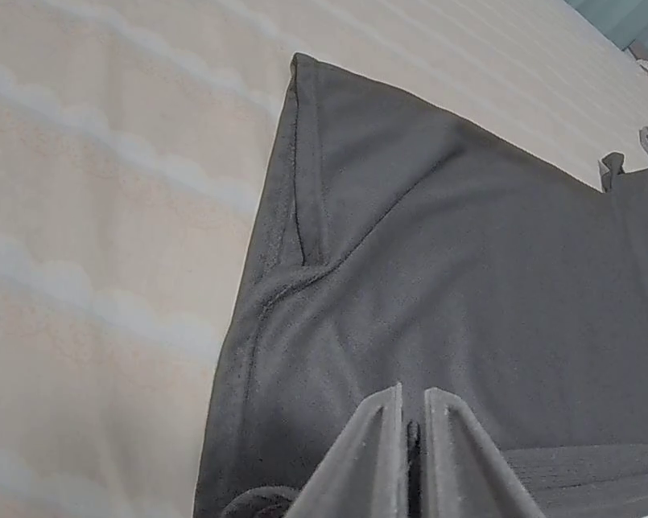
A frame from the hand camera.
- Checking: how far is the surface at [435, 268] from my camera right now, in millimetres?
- About 258mm from the camera.
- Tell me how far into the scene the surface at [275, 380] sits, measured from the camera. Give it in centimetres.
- Approximately 19.0cm.
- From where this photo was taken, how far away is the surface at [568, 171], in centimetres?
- It's 41.5cm away.
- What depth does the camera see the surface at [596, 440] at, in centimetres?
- Estimated at 25.0cm.
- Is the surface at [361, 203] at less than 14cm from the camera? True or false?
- False.
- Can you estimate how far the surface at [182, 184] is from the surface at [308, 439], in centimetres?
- It comes to 13.6cm.
